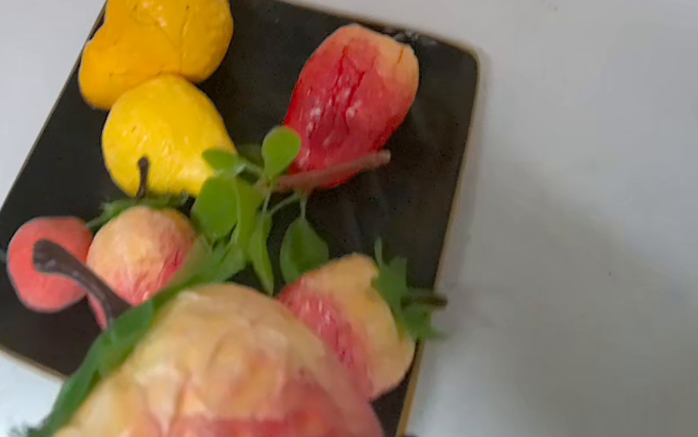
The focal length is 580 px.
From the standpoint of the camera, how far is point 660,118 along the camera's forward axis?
0.318 meters

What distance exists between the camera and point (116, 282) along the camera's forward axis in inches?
8.48

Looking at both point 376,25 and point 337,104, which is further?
point 376,25

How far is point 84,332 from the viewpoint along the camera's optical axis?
252 mm

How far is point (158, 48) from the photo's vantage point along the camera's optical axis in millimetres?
248

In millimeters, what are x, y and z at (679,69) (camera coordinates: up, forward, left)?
(73, 326, -160)

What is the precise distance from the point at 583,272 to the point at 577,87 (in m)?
0.088

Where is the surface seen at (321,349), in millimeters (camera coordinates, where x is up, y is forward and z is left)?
(-17, 86, 5)

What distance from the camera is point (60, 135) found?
10.73 inches

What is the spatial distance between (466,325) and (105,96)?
195 mm

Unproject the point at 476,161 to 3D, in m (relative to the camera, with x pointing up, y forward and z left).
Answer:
(0.029, 0.305, -0.059)

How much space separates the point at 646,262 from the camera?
299 mm

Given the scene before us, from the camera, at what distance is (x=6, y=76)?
0.979ft

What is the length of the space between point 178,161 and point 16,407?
0.136 m

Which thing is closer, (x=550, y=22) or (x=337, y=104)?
(x=337, y=104)

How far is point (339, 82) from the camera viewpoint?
253mm

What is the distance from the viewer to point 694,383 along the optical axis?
0.941 feet

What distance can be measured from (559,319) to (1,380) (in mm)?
257

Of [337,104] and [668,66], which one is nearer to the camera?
[337,104]

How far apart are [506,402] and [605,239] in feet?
0.276

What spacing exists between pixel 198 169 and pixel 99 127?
3.11 inches
